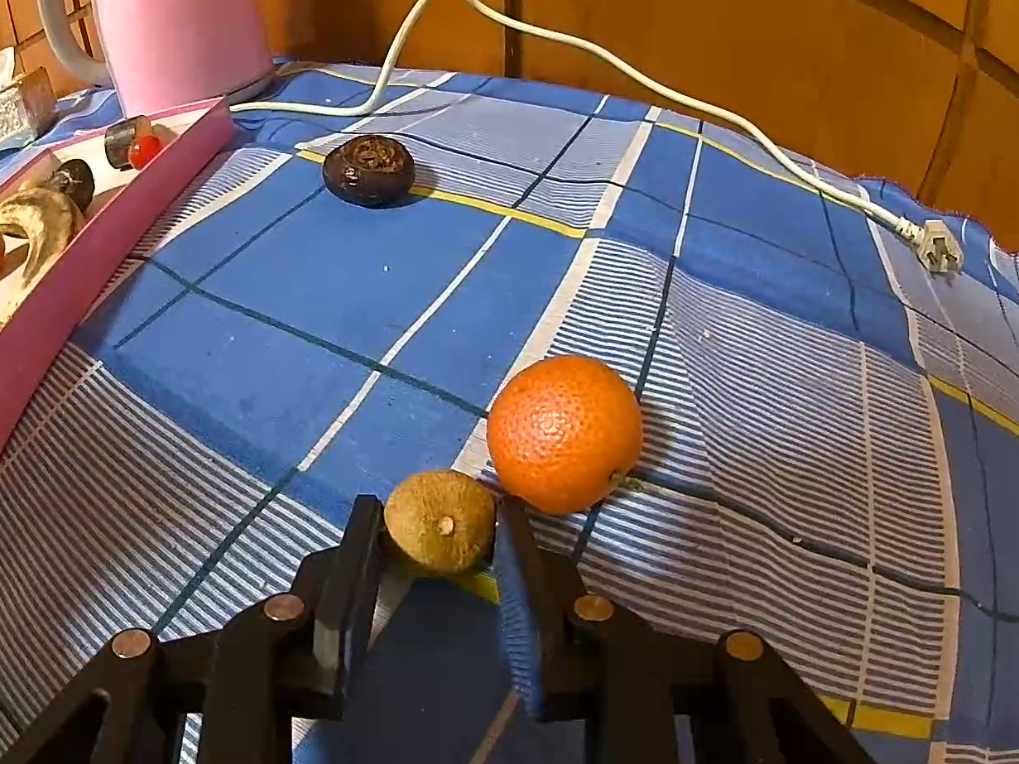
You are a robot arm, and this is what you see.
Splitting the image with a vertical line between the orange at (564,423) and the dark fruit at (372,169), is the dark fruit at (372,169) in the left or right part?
Left.
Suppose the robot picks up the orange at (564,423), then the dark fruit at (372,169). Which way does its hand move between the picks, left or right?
Left.
